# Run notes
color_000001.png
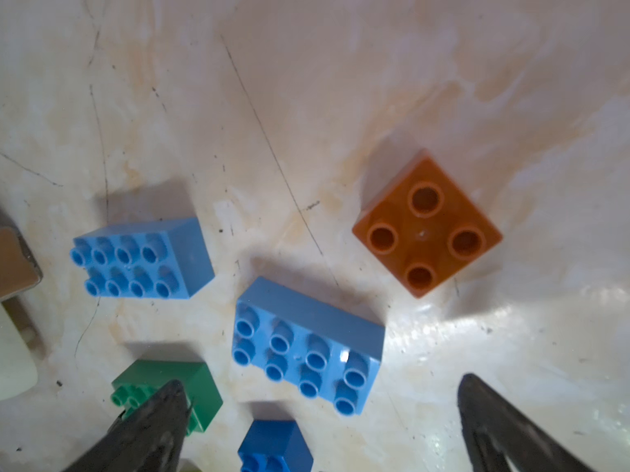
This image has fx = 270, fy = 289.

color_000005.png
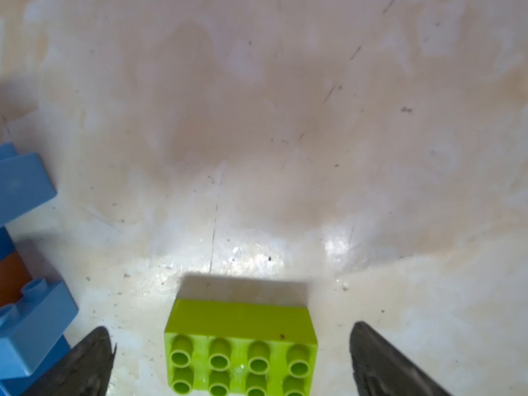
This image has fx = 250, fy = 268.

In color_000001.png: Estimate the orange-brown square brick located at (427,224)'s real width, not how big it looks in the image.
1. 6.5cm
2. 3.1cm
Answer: 2
